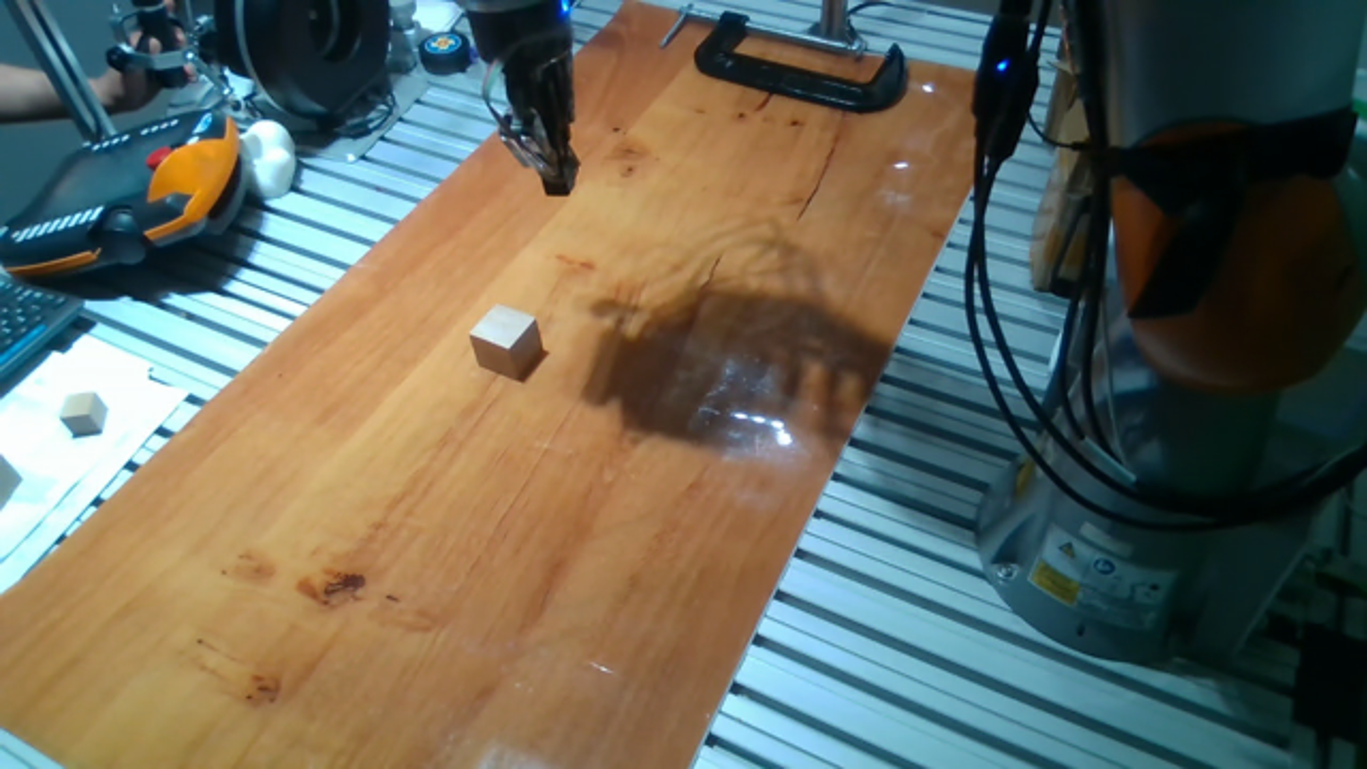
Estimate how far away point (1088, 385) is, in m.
0.691
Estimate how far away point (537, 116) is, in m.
0.774
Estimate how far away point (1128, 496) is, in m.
0.664
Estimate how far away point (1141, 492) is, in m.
0.659
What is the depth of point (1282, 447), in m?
0.654
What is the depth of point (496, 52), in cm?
73.2
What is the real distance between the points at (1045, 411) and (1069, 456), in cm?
4.4
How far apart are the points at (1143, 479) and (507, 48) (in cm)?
54.3
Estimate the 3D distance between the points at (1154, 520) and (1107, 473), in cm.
4.3
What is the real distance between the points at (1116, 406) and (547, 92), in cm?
48.0
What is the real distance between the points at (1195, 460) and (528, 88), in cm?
54.2
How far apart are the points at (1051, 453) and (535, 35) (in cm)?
48.5
